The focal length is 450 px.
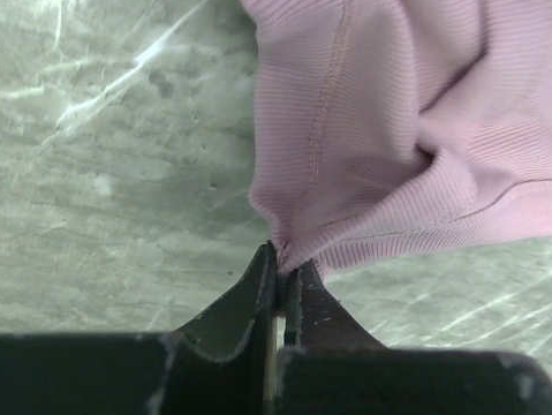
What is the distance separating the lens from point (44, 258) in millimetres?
165

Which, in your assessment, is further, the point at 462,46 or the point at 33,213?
the point at 33,213

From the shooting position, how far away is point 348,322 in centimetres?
8.6

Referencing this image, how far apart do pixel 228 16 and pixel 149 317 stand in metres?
0.129

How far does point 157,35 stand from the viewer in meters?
0.120

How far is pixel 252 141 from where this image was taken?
14.5 centimetres

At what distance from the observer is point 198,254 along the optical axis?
0.174 metres

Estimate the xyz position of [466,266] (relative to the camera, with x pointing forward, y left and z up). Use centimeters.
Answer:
(20.4, -8.8, -2.8)

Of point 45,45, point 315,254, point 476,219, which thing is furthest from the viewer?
point 476,219

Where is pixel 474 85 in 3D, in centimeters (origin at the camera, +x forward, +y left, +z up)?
(13.7, -6.2, 3.8)

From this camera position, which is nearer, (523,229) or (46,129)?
(46,129)

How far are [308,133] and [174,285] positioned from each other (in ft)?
0.287

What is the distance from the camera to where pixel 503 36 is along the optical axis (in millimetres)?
128

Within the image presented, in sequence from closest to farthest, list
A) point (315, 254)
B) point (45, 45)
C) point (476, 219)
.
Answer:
point (45, 45), point (315, 254), point (476, 219)

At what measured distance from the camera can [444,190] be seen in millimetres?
137

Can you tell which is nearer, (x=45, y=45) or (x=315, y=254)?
(x=45, y=45)

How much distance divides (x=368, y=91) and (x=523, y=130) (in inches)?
2.78

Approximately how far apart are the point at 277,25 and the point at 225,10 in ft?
0.048

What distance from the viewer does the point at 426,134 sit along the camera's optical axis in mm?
143

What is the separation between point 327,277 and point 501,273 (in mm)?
89

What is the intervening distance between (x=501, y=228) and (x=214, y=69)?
0.129 m

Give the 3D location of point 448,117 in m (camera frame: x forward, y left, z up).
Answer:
(0.144, -0.057, 0.030)

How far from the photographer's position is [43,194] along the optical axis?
5.79 inches
